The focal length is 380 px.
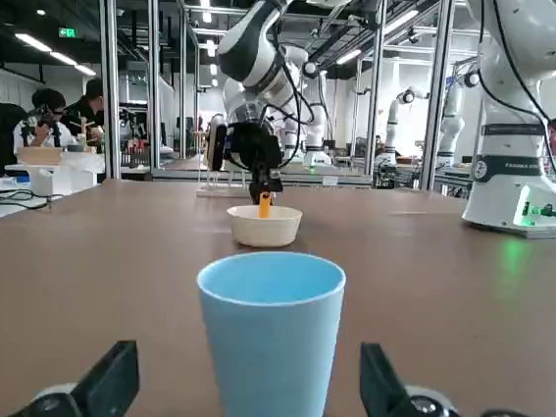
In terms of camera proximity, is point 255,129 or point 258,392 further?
point 255,129

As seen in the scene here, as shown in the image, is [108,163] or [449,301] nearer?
[449,301]

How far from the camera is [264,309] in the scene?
16.5 centimetres

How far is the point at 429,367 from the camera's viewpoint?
274 millimetres

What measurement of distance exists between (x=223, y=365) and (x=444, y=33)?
1.524m

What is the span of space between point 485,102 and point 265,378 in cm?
78.8

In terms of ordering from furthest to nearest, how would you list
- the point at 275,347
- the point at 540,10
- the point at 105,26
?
the point at 105,26, the point at 540,10, the point at 275,347

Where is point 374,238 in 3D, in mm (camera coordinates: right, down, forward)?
(166, 53, 660)

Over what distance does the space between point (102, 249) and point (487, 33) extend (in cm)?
77.9

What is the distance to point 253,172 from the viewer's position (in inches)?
29.30

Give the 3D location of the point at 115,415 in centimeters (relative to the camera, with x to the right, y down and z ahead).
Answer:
(-5.2, 6.6, 11.7)

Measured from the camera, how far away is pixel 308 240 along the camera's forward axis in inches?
24.54

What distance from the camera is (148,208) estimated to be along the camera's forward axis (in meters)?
0.850

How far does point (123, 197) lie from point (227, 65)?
442 millimetres

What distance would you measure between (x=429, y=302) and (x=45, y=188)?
101.5 cm

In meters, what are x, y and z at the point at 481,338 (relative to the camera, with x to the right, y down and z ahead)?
(0.173, 0.111, 0.320)

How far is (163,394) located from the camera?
0.227 meters

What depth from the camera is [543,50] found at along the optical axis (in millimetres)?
660

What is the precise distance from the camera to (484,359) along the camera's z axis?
0.939ft

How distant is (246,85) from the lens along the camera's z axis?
0.809 meters

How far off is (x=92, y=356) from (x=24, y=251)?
0.313 metres

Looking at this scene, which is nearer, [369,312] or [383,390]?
[383,390]

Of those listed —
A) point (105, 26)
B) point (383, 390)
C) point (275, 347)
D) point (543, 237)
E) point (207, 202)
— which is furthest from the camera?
point (105, 26)
